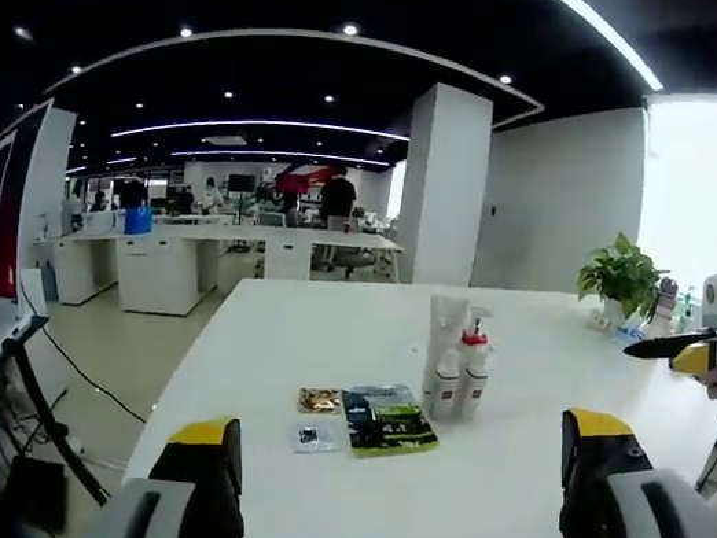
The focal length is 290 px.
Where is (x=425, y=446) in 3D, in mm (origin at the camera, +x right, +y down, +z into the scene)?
(82, 234, 324)

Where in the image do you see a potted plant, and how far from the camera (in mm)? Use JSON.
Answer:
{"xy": [621, 273], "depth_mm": 714}

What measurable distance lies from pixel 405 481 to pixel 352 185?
13.588ft

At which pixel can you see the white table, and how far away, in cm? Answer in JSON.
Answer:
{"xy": [357, 516], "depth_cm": 21.6}

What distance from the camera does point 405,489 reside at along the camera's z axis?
25.5cm

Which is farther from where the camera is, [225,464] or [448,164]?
[448,164]

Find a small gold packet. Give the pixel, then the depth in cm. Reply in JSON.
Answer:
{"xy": [316, 400], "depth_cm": 41.9}

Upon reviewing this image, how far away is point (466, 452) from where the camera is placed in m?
0.311

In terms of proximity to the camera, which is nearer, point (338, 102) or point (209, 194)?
point (338, 102)

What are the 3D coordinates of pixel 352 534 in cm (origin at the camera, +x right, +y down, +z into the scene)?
(-1.8, 25.4, 19.3)

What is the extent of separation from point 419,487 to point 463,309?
24.7cm

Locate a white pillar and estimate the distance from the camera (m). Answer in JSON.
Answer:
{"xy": [442, 187], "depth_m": 2.742}

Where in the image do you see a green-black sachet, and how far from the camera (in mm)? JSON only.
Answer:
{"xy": [388, 420], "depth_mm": 374}

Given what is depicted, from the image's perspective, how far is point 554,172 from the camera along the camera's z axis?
251.8 cm

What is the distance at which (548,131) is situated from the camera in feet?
8.397

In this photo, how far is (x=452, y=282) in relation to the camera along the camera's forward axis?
297.0cm

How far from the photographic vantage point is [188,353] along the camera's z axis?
50.1cm

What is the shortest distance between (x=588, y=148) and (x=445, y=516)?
10.585 ft

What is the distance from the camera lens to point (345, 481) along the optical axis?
0.266m

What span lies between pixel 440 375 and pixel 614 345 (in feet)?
2.543

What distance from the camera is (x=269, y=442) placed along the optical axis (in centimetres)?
31.6

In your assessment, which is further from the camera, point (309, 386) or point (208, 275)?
point (208, 275)
